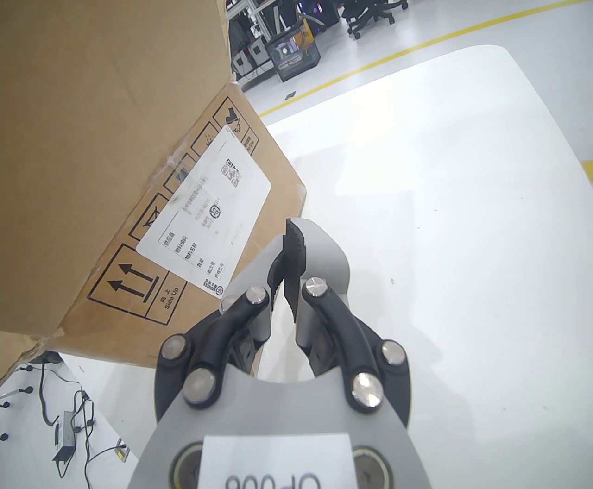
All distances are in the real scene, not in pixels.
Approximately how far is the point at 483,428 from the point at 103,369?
0.458m

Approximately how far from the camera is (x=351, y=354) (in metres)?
0.063

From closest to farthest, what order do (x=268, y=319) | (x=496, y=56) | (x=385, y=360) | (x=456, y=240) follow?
(x=385, y=360) < (x=268, y=319) < (x=456, y=240) < (x=496, y=56)

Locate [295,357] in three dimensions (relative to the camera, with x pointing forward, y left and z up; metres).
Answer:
(0.227, -0.007, -0.127)

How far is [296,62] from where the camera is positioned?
2490 mm

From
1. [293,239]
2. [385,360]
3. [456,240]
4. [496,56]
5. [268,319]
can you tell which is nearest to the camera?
[385,360]

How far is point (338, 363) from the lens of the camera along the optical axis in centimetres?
6.7

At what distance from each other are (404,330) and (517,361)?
0.087 meters

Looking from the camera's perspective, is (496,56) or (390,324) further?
(496,56)

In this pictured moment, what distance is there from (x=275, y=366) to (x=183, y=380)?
7.58 inches

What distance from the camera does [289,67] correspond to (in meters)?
2.525

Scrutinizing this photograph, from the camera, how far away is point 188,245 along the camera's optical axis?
0.519ft

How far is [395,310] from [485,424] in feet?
0.344

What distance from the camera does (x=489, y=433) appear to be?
13.9 cm

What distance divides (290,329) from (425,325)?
132 millimetres

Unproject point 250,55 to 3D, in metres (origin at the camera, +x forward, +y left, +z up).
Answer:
(2.991, 0.522, 2.520)

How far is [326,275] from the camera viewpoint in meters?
0.106

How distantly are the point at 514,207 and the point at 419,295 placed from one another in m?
0.139

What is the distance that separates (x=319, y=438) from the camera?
47mm

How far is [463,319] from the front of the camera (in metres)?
0.187

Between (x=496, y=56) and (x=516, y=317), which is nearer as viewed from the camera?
(x=516, y=317)

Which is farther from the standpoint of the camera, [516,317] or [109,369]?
[109,369]

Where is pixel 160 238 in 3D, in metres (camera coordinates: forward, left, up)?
(0.141, 0.082, -0.002)
